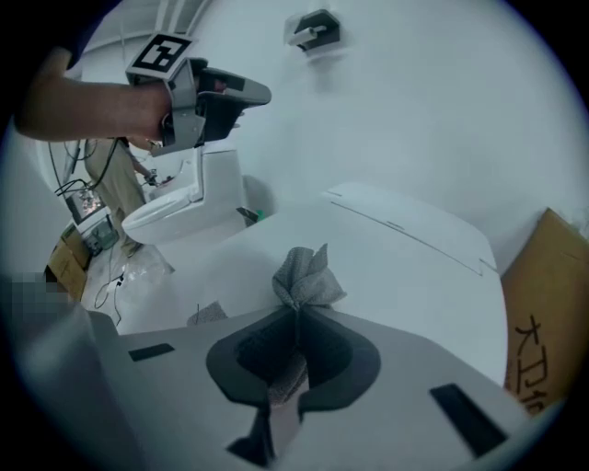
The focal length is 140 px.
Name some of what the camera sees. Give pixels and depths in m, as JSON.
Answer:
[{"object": "lid", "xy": [405, 244], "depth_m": 0.181}, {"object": "cloth", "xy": [305, 273], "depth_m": 0.117}]

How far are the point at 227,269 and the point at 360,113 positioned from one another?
0.586 m

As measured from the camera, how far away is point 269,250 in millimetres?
189

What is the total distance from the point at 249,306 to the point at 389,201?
1.154 ft

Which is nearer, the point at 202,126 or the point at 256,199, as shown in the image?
the point at 202,126

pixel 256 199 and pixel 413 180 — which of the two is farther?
pixel 256 199

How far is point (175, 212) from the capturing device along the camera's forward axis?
570 mm

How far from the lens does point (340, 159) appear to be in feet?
1.649

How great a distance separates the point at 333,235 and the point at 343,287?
0.087 m

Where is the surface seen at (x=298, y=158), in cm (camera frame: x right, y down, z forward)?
(1.3, -39.2, 64.5)

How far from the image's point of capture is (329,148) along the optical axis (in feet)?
1.667

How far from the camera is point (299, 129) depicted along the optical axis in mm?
555

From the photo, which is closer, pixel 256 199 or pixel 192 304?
pixel 192 304

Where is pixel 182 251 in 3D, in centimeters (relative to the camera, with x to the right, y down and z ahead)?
(-70.3, 9.1, 72.4)

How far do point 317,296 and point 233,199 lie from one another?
2.513ft

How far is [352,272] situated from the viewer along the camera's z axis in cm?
15.3

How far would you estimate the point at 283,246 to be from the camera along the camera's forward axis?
0.195 meters

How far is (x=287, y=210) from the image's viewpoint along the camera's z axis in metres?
0.273
